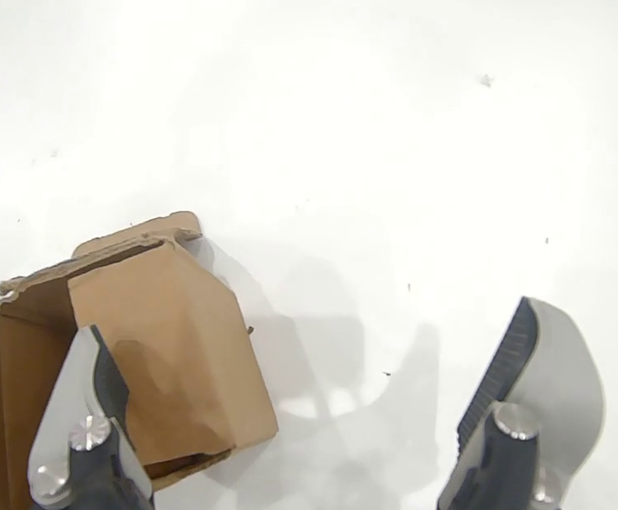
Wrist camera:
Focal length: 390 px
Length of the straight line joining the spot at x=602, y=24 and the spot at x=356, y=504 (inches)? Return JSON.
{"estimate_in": 12.6}

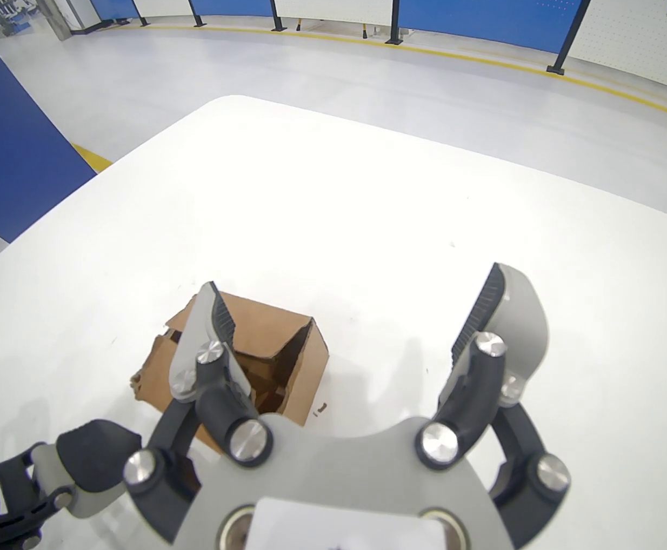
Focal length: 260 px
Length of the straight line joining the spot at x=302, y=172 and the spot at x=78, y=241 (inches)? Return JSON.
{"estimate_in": 12.2}

